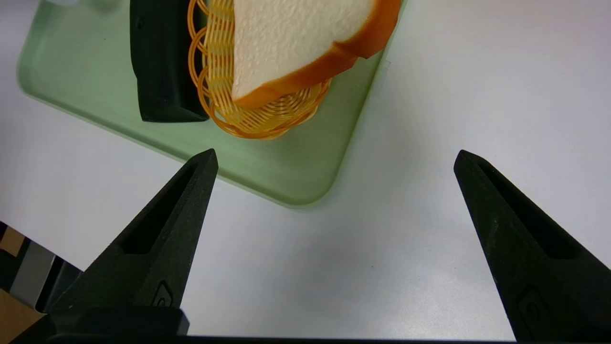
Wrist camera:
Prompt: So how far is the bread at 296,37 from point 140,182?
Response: about 21.1 centimetres

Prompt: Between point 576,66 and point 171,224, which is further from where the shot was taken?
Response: point 576,66

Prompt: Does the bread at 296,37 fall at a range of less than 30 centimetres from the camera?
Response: yes

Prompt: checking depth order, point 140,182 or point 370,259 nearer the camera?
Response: point 370,259

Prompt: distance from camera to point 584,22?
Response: about 22.2 centimetres

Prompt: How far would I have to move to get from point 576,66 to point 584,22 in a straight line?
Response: about 3.3 centimetres

